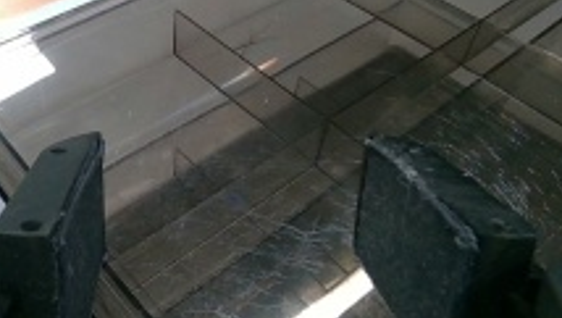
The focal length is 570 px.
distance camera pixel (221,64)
Roughly 17.7 centimeters
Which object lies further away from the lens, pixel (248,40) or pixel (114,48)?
Pixel (248,40)
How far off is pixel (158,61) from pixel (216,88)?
Roughly 2.2 centimeters
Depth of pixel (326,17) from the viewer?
Roughly 23.6 centimeters
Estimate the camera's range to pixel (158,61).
Roughly 18.8 centimeters
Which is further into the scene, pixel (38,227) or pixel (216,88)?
Pixel (216,88)
